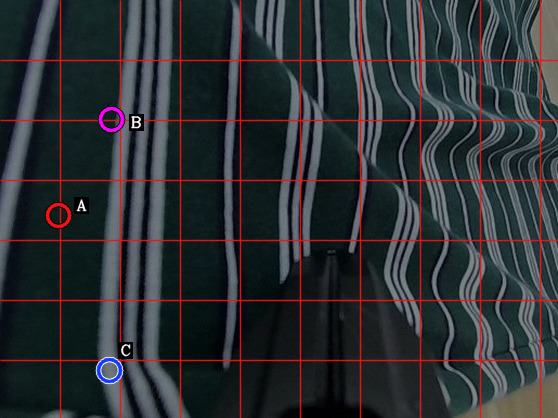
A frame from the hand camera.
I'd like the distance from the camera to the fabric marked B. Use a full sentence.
Along the camera's viewing axis, the fabric marked B is 8.4 centimetres out.
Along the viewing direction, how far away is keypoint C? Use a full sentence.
The distance between the lens and keypoint C is 7.7 centimetres.
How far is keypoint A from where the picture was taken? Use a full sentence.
Judging by eye, keypoint A is 7.7 centimetres from the camera.
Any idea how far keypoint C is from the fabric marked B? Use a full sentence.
As the crow flies, keypoint C to the fabric marked B is 6.0 centimetres.
